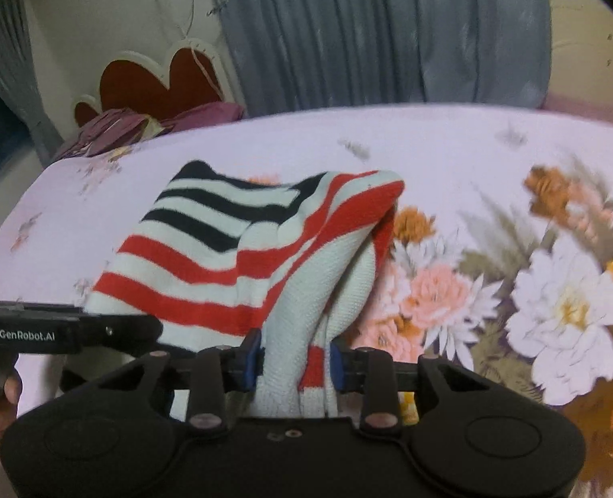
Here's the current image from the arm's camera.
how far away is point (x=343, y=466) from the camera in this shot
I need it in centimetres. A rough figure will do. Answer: 4
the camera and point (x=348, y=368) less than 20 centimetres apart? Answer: yep
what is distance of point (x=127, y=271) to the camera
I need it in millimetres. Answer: 175
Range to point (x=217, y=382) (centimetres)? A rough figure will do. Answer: 7
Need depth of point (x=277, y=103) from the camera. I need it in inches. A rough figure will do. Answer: 58
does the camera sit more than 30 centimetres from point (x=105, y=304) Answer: nope
